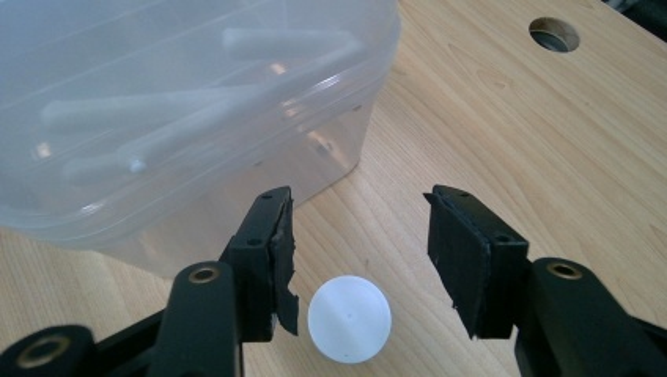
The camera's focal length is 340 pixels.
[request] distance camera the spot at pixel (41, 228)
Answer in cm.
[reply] 11.7
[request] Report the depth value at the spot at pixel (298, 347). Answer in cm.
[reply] 20.3
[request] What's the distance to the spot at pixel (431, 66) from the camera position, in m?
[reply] 0.309
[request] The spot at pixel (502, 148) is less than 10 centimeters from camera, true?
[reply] no
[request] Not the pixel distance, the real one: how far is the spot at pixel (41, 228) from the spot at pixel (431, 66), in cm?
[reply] 29.7
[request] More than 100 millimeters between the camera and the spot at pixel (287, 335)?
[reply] yes
